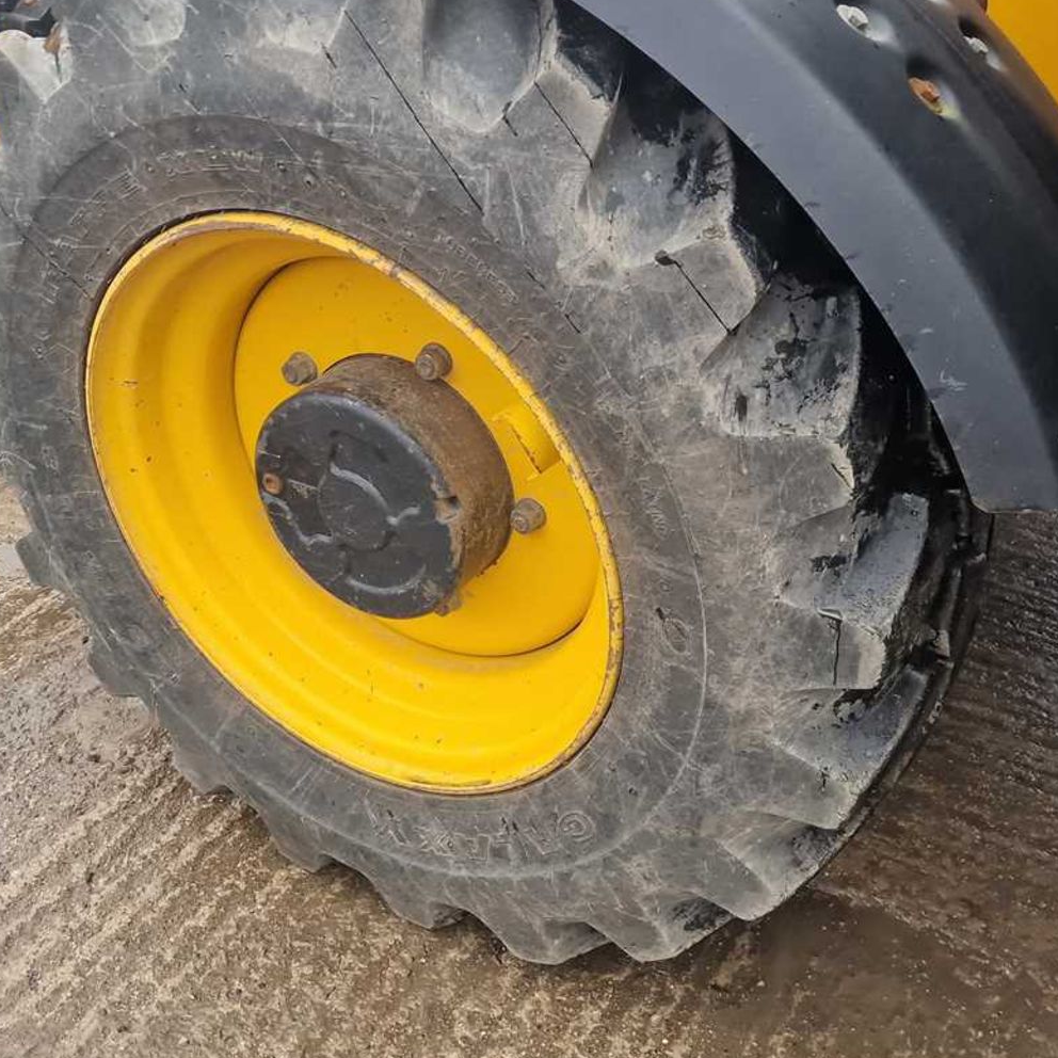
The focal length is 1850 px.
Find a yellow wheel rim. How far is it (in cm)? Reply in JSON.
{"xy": [247, 578], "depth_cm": 201.1}
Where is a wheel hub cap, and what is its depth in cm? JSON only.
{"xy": [384, 486], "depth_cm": 177.6}
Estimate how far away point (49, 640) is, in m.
2.461
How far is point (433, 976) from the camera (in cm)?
192.1
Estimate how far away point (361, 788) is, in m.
1.883
